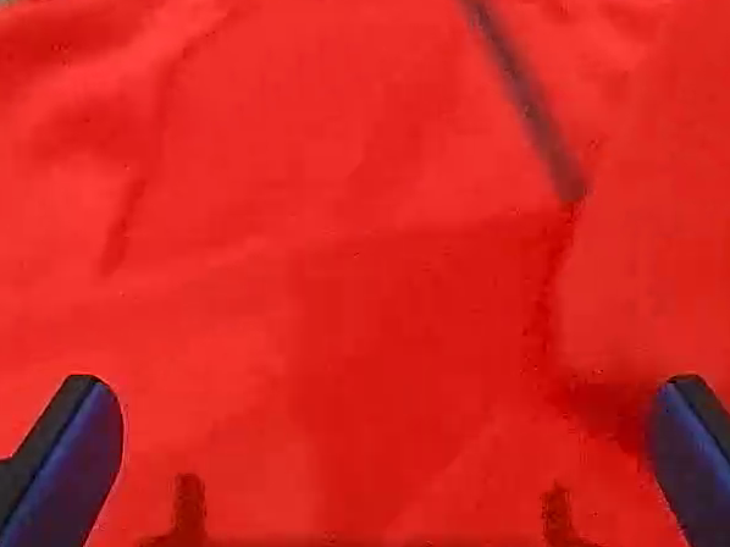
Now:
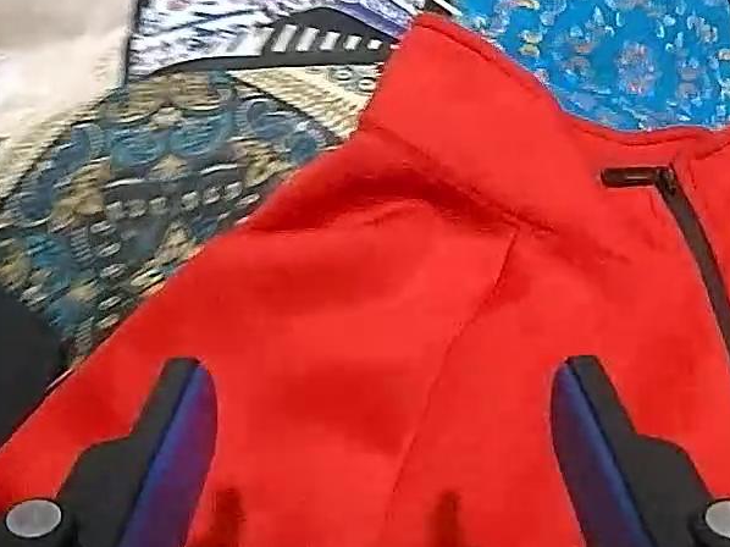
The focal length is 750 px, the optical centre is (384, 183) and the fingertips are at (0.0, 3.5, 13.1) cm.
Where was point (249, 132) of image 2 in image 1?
out of view
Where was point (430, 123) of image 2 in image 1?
out of view
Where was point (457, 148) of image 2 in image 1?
out of view
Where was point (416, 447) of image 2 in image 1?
[159, 157]
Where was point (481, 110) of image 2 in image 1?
out of view
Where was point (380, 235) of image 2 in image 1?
out of view
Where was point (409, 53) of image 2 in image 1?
out of view
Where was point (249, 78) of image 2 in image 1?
out of view
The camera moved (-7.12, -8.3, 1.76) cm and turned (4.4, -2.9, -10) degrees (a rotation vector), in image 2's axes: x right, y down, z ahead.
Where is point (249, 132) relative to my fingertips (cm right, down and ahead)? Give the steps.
In image 1: out of view, so can't triangulate
Estimated depth ~ 28.3 cm
Right of the camera = (x - centre x) * depth / focal length = (249 - 384) * 28.3 / 750 = -5.1 cm
Down from the camera = (y - centre y) * depth / focal length = (132 - 183) * 28.3 / 750 = -1.9 cm
From the fingertips = (right, down, depth) - fingertips = (-5.1, -1.9, 28.3) - (0.0, 3.5, 13.1) = (-5.1, -5.4, 15.2) cm
Is that point where the fingertips would close? no
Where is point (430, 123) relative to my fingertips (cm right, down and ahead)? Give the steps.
In image 1: out of view, so can't triangulate
Estimated depth ~ 26.3 cm
Right of the camera = (x - centre x) * depth / focal length = (430 - 384) * 26.3 / 750 = 1.6 cm
Down from the camera = (y - centre y) * depth / focal length = (123 - 183) * 26.3 / 750 = -2.1 cm
From the fingertips = (right, down, depth) - fingertips = (1.6, -2.1, 26.3) - (0.0, 3.5, 13.1) = (1.6, -5.6, 13.2) cm
Is that point where the fingertips would close? no
